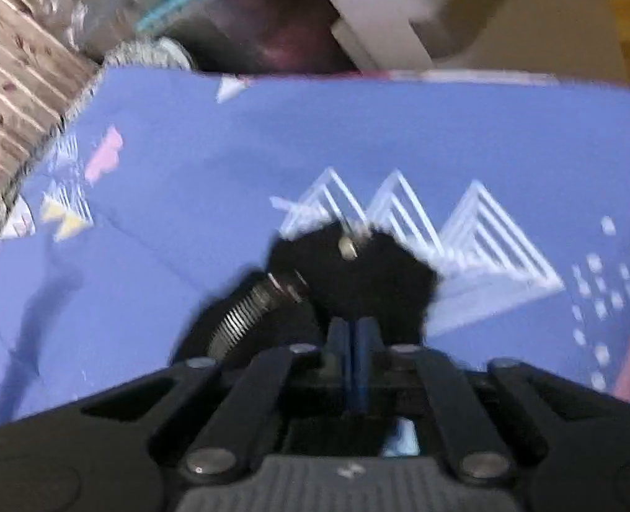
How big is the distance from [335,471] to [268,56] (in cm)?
60.7

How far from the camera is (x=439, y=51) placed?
0.395 m

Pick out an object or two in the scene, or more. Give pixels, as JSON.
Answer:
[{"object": "blue bedsheet", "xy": [209, 218]}]

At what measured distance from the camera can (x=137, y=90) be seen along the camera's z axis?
66.6 cm

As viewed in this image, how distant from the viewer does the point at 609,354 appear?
16.0cm

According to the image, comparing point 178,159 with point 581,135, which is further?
point 178,159

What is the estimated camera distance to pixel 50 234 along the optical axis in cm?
66.0

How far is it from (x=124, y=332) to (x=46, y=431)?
1.445 feet

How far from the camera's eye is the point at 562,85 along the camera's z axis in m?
0.244

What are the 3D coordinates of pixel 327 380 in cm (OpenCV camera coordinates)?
(0.2, 2.6, 9.8)

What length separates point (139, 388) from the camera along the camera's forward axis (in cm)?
8.4

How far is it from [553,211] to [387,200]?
107mm

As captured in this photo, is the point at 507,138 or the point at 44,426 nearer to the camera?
the point at 44,426

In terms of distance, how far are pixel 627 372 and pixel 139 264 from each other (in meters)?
0.492

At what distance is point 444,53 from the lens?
0.391 m

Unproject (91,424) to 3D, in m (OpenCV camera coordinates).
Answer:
(-0.036, 0.027, 0.067)

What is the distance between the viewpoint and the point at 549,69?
46.8cm

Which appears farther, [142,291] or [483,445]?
[142,291]
